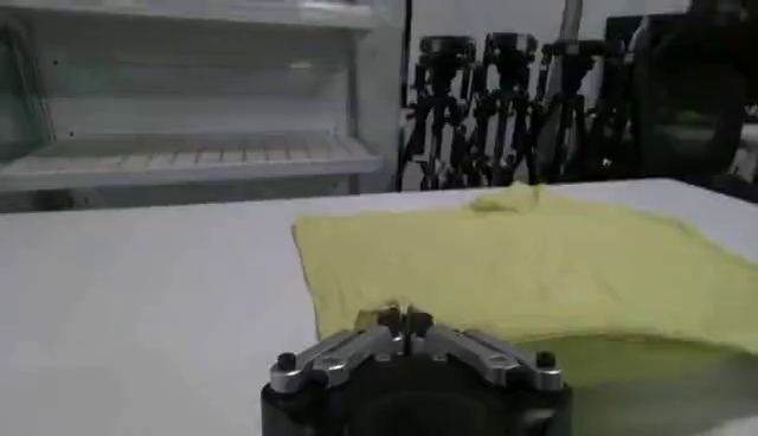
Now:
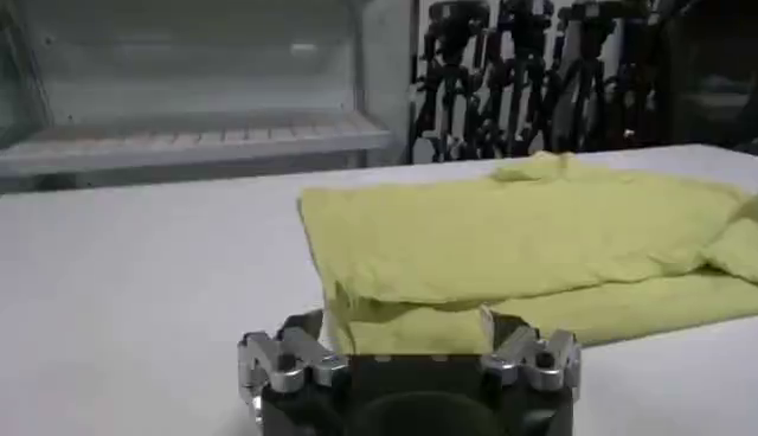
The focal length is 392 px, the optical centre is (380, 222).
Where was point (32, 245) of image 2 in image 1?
[49, 263]
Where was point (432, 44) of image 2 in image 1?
[423, 75]
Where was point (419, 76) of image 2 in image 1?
[409, 104]
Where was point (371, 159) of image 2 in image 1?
[362, 182]
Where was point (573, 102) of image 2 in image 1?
[556, 131]
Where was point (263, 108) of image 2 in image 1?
[259, 129]
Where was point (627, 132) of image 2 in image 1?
[604, 161]
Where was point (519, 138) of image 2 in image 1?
[504, 164]
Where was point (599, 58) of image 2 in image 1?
[579, 92]
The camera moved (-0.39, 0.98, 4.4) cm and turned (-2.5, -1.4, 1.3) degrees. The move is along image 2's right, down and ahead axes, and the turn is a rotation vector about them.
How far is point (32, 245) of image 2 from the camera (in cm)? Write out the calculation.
In image 1: (49, 263)
Lens distortion: small
Without the rotation = (49, 263) rotated by (2.5, 1.4, -1.3) degrees = (67, 252)
Parallax in x = 67 − 32 = 35 px
Pixels from centre = 67 − 380 = -313 px
Depth = (focal length × move right − pixels from centre × move ahead) / parallax = (392 × (-0.39) − (-313) × 4.4) / 35 = (-152.88 − (-1377.2)) / 35 = 1224.32 / 35 = 35.0 cm
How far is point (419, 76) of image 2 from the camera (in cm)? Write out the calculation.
In image 1: (409, 104)
Lens distortion: small
Without the rotation = (409, 104) rotated by (2.5, 1.4, -1.3) degrees = (416, 84)
Parallax in y = 84 − 76 = 8 px, too small to triangulate
Estimated depth ≈ 129.9 cm
